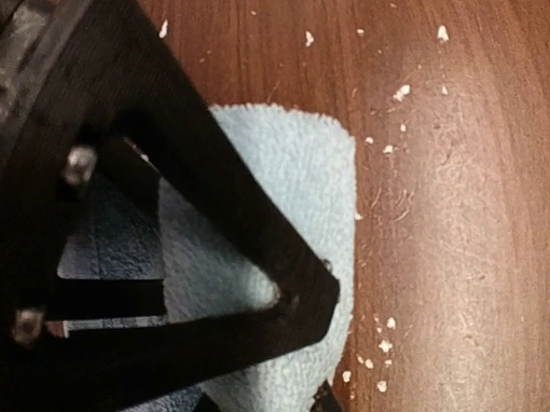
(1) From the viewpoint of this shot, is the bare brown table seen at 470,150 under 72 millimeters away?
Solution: Nope.
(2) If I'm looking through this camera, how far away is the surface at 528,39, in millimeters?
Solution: ~114 millimeters.
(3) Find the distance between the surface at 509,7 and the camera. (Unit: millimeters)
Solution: ~117 millimeters.
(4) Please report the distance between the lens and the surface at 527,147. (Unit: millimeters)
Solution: ~111 millimeters.
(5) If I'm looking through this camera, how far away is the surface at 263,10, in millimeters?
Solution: ~134 millimeters.
